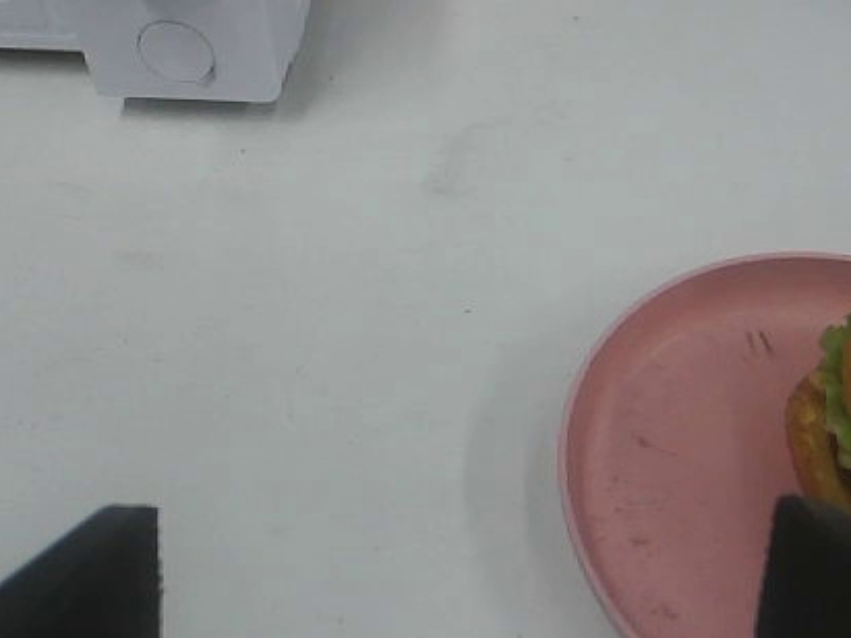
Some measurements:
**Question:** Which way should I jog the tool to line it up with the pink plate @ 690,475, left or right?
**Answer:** right

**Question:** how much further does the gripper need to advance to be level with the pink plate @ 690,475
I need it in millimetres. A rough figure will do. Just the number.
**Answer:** 249

